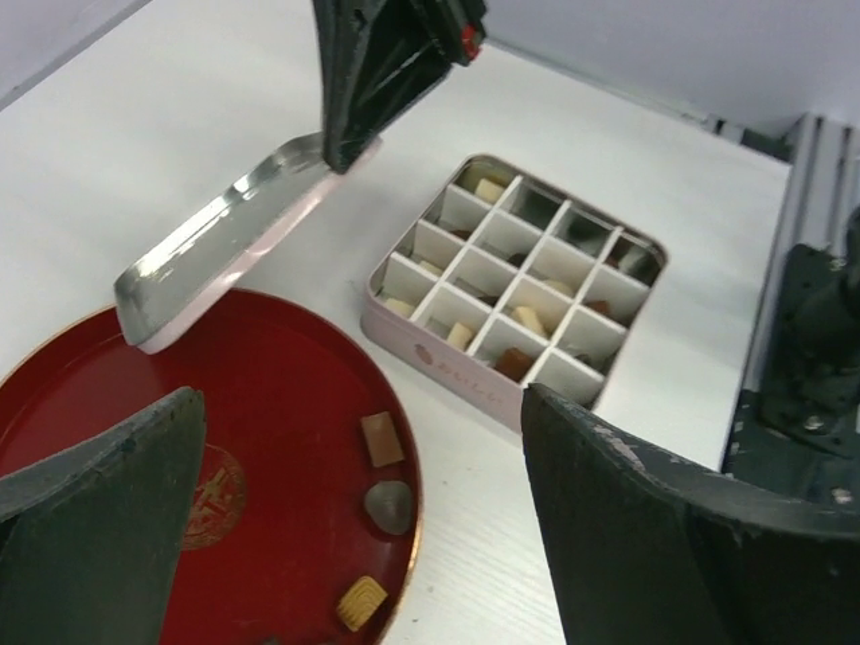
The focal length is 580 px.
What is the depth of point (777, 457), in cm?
42.9
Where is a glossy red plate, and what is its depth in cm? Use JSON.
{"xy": [286, 540], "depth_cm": 37.5}
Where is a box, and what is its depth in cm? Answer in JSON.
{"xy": [512, 247], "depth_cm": 47.4}
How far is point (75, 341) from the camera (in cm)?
42.4
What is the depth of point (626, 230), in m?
0.461
